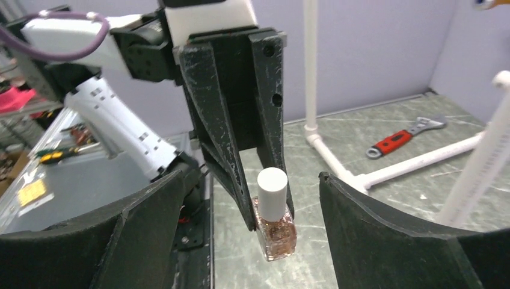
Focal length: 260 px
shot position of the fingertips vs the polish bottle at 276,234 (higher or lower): higher
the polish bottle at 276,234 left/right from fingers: 16 millimetres right
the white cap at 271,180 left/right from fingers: 12 millimetres right
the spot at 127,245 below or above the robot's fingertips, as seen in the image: below
